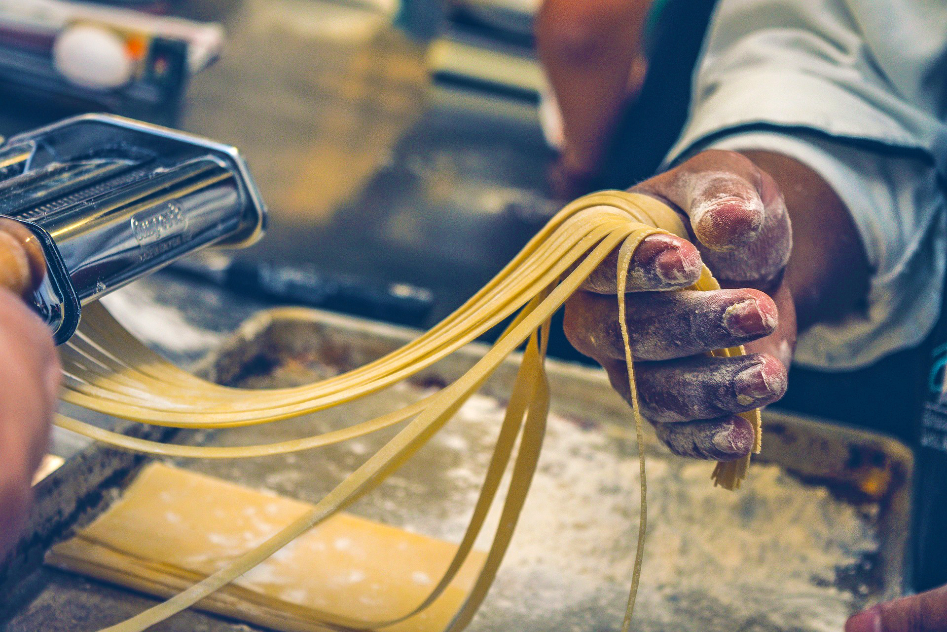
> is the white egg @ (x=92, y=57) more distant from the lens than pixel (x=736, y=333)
yes
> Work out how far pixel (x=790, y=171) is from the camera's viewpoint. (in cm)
41.2 cm from the camera.
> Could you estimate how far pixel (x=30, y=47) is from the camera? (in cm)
Its depth is about 69.0 cm.
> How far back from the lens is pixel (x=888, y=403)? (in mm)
Pixel (x=888, y=403) sits about 557 mm away.
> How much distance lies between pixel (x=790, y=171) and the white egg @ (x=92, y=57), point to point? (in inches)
It comes to 18.6 in.
